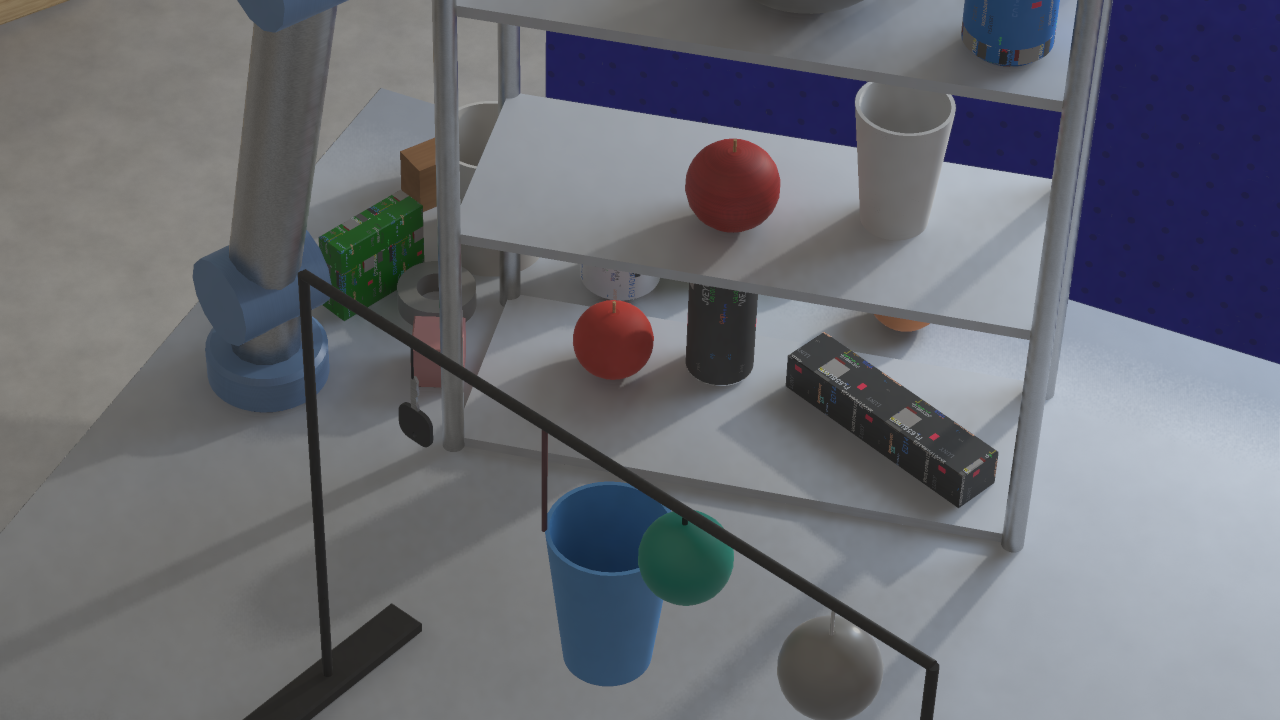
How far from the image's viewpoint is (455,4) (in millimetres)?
2202

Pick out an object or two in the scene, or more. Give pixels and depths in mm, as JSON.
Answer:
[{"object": "cup", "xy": [900, 156], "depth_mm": 2284}]

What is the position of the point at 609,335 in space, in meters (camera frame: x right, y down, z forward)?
(-0.023, -0.019, 2.490)

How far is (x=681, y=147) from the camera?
2420 millimetres

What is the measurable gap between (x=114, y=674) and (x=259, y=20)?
478 mm

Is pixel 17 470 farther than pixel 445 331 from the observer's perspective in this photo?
Yes

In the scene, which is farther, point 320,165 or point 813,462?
point 320,165

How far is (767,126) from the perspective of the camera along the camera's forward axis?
3126 mm

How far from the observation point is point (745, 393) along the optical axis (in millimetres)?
2521

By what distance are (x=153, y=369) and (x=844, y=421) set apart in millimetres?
539

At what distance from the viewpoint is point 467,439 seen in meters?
2.48

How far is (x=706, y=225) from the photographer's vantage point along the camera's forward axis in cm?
235.5

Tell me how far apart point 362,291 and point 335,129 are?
4.769 ft

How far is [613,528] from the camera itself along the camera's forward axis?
205.8 centimetres

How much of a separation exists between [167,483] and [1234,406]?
2.705 feet

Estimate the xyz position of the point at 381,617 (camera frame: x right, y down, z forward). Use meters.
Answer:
(-0.185, 0.184, 2.335)

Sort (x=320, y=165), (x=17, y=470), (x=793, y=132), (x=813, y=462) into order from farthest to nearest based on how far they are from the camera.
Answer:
(x=17, y=470) > (x=793, y=132) > (x=320, y=165) > (x=813, y=462)

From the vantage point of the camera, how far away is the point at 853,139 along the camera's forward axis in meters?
3.09
